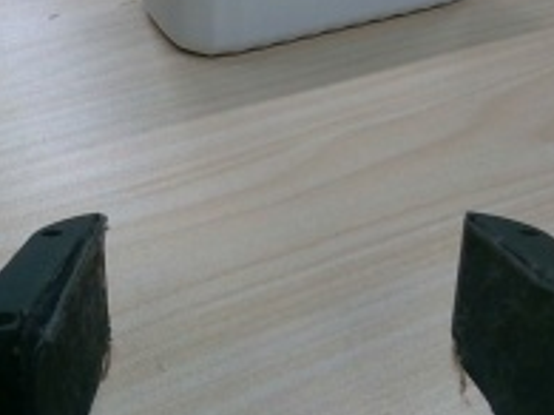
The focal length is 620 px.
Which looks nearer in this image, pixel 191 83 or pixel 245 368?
pixel 245 368

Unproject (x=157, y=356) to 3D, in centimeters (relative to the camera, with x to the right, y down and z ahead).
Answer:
(-2.7, 3.4, 13.7)

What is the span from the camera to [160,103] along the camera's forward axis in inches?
8.31

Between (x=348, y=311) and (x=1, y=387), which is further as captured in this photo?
(x=348, y=311)

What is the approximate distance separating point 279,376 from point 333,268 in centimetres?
3.5

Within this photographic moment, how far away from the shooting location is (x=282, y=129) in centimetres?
20.3

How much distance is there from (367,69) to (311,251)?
0.097 meters

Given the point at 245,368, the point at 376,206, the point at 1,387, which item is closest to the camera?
the point at 1,387

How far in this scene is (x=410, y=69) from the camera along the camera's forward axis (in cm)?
23.4

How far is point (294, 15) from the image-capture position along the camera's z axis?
0.235 m

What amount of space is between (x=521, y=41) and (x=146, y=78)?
0.488ft

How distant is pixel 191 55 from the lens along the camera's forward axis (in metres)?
0.236

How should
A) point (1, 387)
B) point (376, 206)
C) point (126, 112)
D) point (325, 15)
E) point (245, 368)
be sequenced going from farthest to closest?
point (325, 15) > point (126, 112) > point (376, 206) > point (245, 368) > point (1, 387)

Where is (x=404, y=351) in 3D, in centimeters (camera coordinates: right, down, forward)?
(2.9, 3.3, 14.3)

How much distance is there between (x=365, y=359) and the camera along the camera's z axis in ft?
0.460

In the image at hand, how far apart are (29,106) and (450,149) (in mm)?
141

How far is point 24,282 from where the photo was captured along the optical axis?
0.076 meters

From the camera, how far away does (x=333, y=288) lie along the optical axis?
15.5 centimetres

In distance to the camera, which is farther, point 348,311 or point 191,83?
point 191,83

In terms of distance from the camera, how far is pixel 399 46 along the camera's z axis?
247 mm

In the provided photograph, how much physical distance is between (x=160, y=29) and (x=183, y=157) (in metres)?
0.086

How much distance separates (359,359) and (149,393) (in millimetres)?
47

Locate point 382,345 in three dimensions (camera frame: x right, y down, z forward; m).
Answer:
(0.024, 0.032, 0.143)
